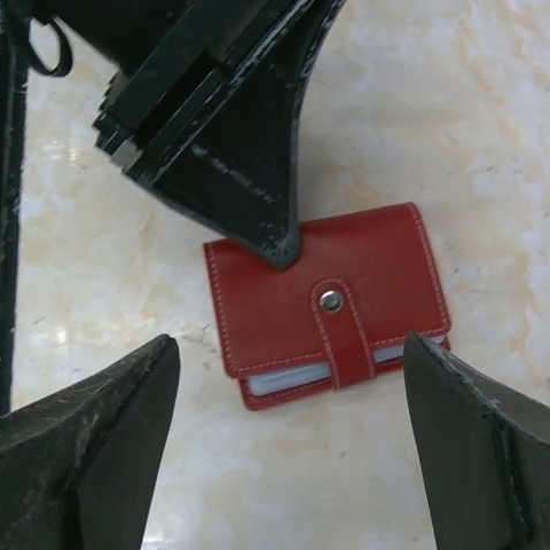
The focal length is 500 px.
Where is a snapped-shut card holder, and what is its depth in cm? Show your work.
Pixel: (315, 321)
Opposite edges: (217, 329), (439, 282)
Size in the image = √((439 − 217)² + (329 − 282)²) = 227 px
Physical size ≈ 10.6 cm
Distance = focal length × physical size ÷ size in the image = 500 × 10.6 ÷ 227 = 23.3 cm
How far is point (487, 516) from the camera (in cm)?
8.4
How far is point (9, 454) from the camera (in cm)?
6.4
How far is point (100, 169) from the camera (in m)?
0.259
